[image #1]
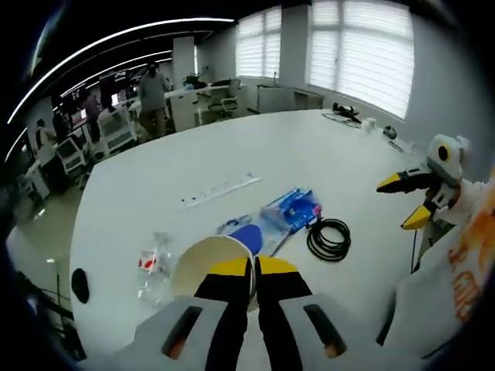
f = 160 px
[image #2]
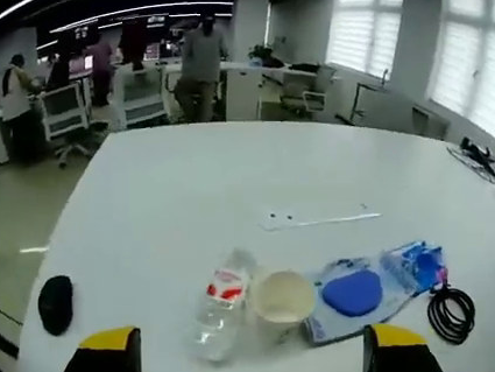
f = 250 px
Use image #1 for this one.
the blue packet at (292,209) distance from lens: 41.6 cm.
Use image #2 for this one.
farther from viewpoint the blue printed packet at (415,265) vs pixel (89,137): Pixel (89,137).
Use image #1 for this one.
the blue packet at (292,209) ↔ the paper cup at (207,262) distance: 32.8 cm.
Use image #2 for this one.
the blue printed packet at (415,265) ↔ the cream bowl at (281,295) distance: 28.6 cm.
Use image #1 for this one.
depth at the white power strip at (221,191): 48.2 cm.
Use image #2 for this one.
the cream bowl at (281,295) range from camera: 27.8 cm.
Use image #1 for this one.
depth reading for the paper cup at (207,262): 12.0 cm.
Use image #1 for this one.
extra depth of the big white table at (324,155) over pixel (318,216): 28.9 cm.
